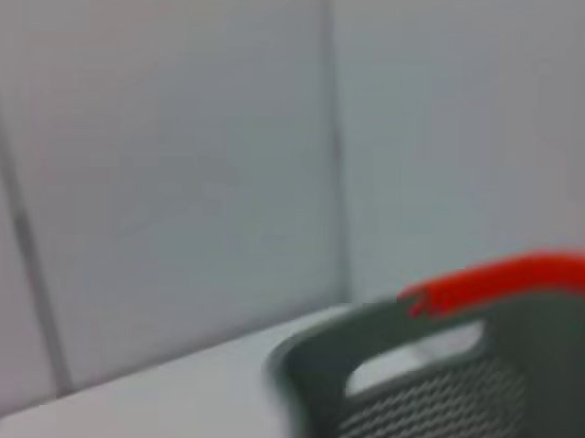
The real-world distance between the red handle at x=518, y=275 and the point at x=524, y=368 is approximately 3.3 inches.
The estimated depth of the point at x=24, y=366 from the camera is 28.3 inches.
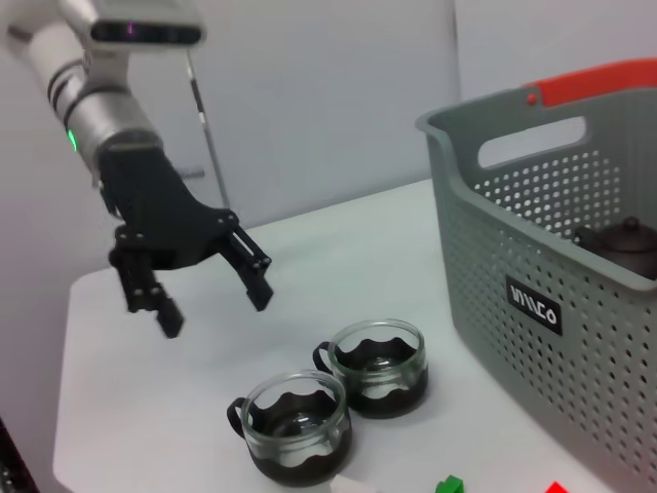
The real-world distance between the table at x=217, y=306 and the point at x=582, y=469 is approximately 16.0 inches.
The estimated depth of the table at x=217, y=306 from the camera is 26.7 inches.
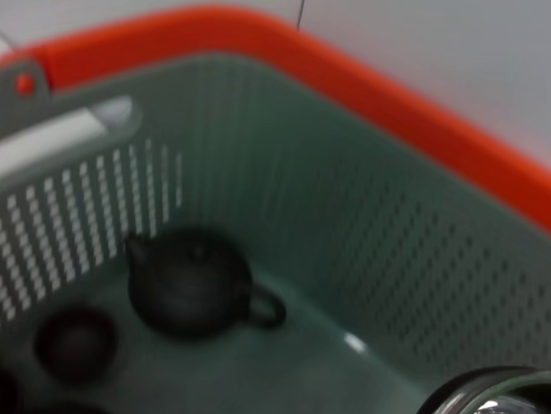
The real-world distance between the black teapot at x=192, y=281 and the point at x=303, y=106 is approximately 5.0 inches.
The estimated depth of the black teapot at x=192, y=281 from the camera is 13.5 inches.
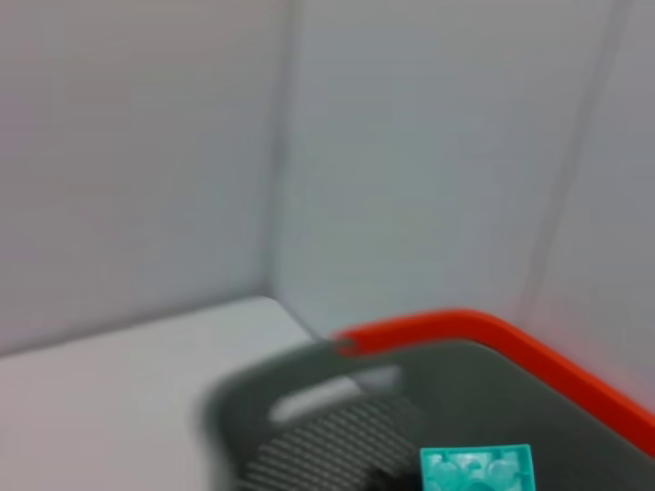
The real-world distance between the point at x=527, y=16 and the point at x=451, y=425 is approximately 13.0 inches.
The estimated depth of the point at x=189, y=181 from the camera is 28.1 inches.
